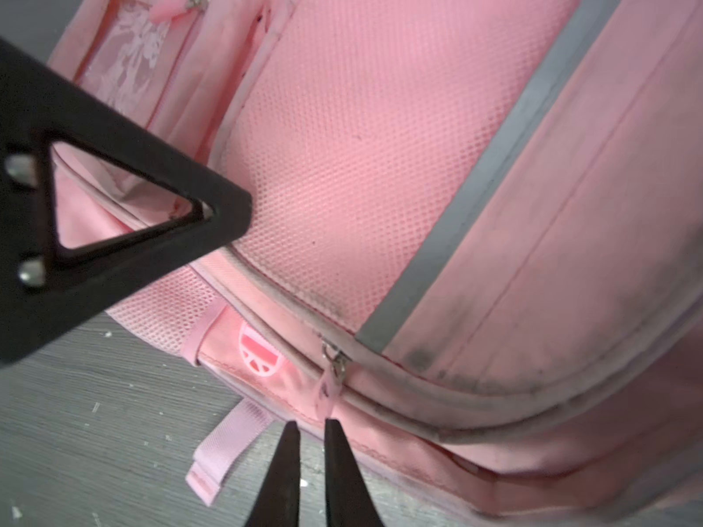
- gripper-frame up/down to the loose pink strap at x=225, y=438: 10 centimetres down.
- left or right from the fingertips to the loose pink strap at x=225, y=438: Left.
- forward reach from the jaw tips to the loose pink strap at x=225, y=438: 7 centimetres.
